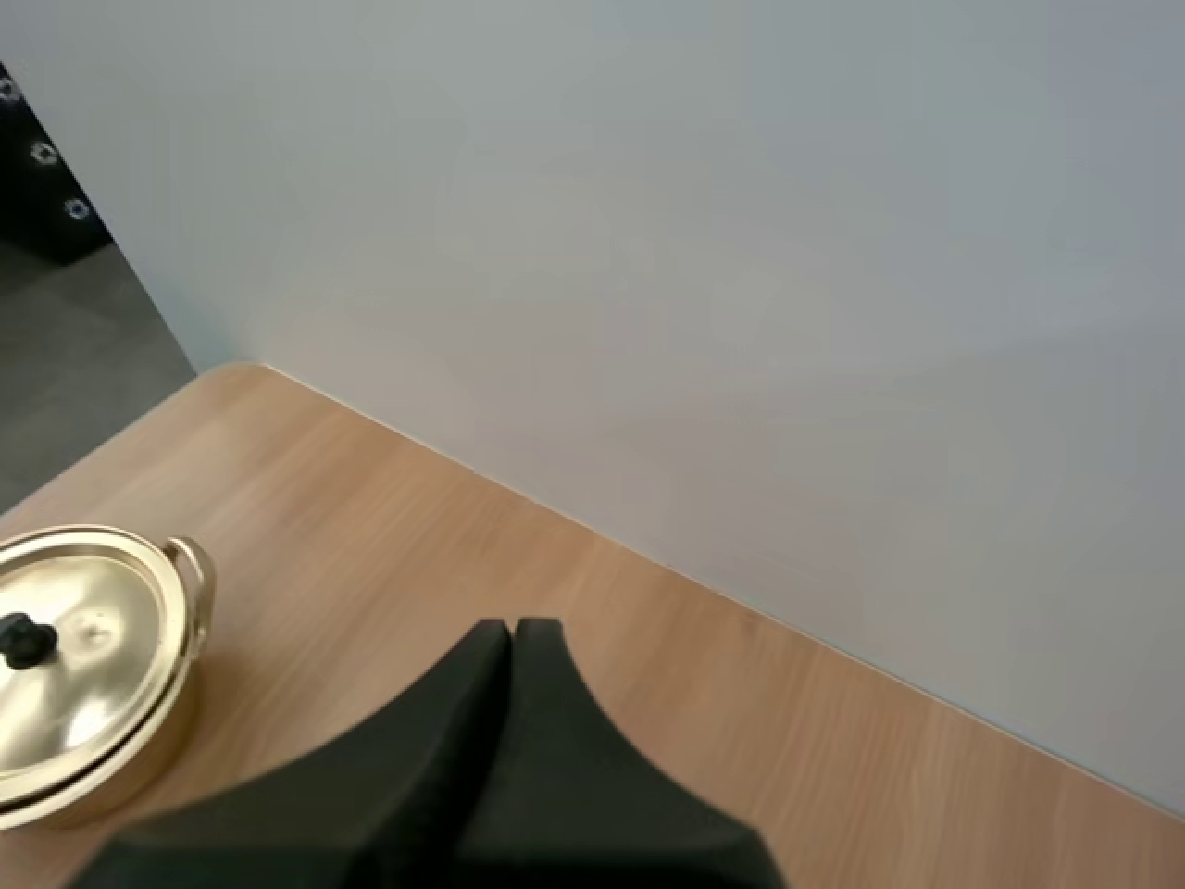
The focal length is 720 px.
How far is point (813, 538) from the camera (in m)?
0.45
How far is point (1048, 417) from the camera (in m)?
0.31
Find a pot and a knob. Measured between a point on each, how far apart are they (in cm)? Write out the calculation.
Pot: at (139, 732), depth ~ 39.9 cm
Knob: at (23, 639), depth ~ 40.5 cm
Difference in the image plane ~ 8.7 cm
Depth difference = 40.5 - 39.9 = 0.6 cm
Total distance = sqrt(difference in the image plane**2 + depth difference**2) = sqrt(8.7**2 + 0.6**2) = 8.7 cm
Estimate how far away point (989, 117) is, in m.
0.25
